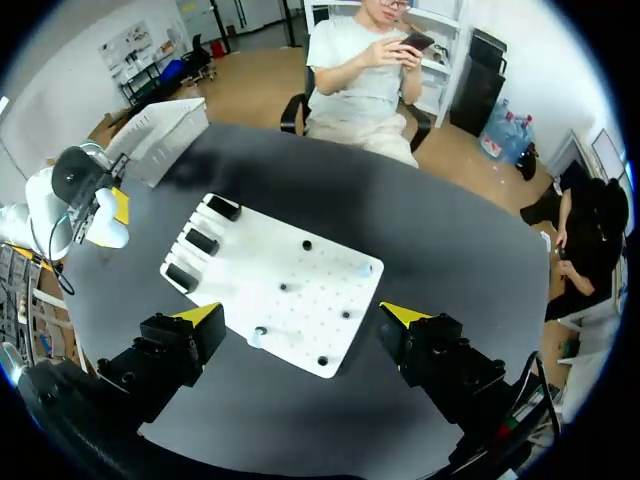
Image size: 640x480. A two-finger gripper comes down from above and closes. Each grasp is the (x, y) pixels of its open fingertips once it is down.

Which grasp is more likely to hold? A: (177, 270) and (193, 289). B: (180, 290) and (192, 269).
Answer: B

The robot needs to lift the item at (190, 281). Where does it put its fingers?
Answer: [[178, 291], [192, 266]]

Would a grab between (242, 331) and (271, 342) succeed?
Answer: Yes

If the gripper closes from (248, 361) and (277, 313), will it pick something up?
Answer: Yes

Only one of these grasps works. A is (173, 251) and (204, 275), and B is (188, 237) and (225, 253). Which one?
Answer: B

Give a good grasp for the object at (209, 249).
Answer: [[198, 257], [212, 232]]

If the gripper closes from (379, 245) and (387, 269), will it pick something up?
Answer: No

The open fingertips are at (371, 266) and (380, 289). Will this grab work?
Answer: No

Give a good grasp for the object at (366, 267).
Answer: [[353, 264], [377, 280]]

